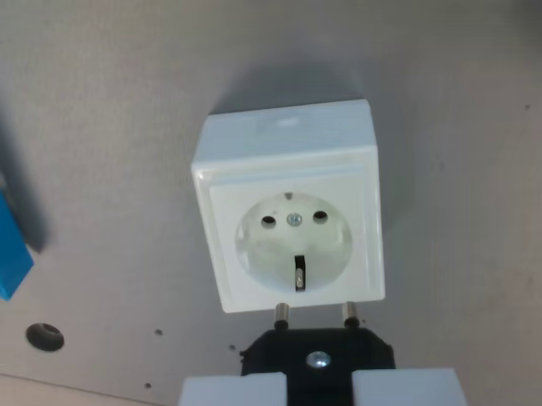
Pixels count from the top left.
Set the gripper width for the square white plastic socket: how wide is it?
5.9 centimeters

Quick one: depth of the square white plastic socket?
18.2 centimeters

